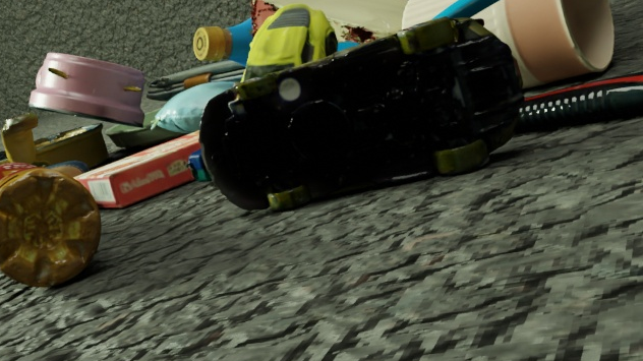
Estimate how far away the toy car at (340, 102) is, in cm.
45.1
